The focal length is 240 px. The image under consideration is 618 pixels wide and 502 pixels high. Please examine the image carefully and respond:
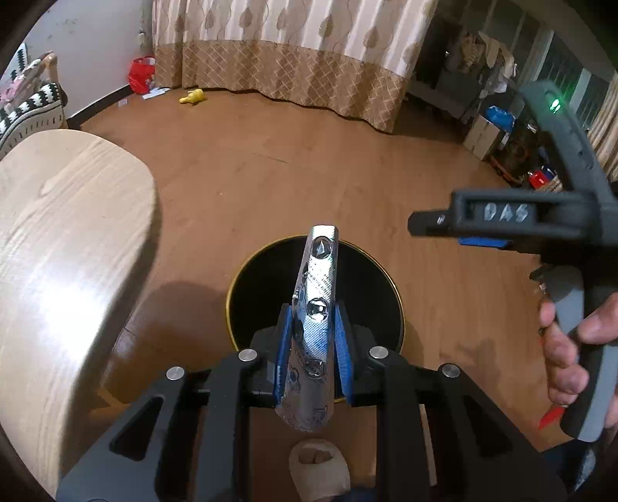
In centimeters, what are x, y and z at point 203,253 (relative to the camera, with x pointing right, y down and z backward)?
(-29.2, 1.0, -60.5)

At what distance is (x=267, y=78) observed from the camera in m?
1.280

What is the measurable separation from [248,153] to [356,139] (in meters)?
0.631

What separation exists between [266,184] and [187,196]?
0.285 metres

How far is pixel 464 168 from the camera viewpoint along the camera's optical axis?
143.8cm

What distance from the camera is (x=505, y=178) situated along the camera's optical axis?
5.610 ft

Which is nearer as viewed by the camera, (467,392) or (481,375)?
(467,392)

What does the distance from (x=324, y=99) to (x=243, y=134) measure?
27.12 inches

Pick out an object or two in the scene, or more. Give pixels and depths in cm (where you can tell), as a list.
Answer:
- round wooden table [58,231]
- silver foil blister pack [317,285]: 12.0 cm
- yellow toy [191,96]: 116.8 cm
- red bag [141,75]

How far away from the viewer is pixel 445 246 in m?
0.836

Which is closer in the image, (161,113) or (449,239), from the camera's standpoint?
(449,239)

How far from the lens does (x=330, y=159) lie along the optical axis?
1009mm

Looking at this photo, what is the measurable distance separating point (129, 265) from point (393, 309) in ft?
1.129

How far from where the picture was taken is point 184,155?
33.23 inches

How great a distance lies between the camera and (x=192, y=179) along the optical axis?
2.520 feet

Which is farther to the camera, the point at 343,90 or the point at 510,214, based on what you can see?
the point at 343,90

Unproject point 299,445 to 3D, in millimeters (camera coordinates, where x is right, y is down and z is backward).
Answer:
(-23, 399, -361)

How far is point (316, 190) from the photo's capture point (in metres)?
0.855
